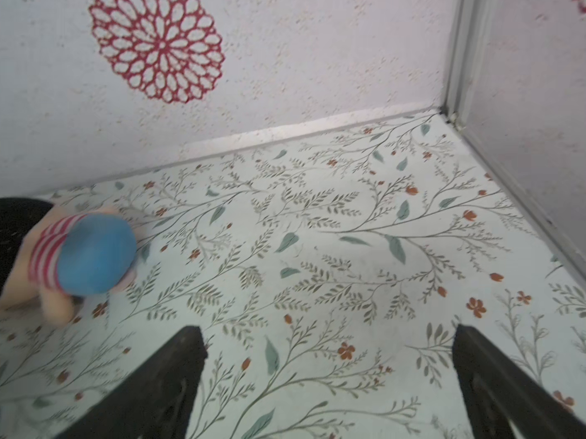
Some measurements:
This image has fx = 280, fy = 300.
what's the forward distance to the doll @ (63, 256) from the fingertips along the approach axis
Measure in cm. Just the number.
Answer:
15.8
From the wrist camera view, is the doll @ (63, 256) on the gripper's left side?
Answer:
yes
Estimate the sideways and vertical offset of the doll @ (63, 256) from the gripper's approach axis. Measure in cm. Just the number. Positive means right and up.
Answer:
-27.4, -9.9
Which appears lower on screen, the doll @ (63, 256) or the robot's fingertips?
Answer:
the robot's fingertips
